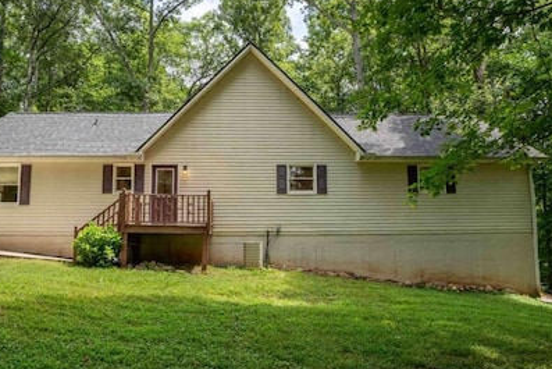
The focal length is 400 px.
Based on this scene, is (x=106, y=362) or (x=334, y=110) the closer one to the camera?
(x=106, y=362)

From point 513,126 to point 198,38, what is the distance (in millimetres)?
24659

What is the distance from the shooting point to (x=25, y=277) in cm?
719

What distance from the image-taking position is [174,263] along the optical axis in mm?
11541

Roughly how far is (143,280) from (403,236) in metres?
7.90

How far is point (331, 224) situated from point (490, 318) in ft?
17.2

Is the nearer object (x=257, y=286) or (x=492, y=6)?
(x=492, y=6)

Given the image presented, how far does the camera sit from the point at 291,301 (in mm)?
7754

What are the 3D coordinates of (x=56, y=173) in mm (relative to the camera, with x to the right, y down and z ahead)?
(-6870, -340, 11992)

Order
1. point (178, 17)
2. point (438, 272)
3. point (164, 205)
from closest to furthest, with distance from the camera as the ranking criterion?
point (164, 205)
point (438, 272)
point (178, 17)

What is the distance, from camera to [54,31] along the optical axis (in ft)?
70.0

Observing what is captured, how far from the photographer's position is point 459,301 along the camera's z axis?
945 centimetres

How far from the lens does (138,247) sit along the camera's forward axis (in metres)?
11.4

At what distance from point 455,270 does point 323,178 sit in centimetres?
487

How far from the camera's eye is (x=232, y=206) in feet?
39.0

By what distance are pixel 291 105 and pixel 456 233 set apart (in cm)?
641

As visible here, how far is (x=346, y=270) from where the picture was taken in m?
12.1

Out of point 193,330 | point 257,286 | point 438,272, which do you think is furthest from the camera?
point 438,272

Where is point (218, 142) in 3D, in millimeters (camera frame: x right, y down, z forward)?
(-1757, -1249, 11997)

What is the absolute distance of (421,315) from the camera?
7262 mm

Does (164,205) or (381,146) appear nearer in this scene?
(164,205)

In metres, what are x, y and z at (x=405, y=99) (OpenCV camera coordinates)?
(1.97, -1.31, 6.40)

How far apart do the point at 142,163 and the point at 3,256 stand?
441 cm
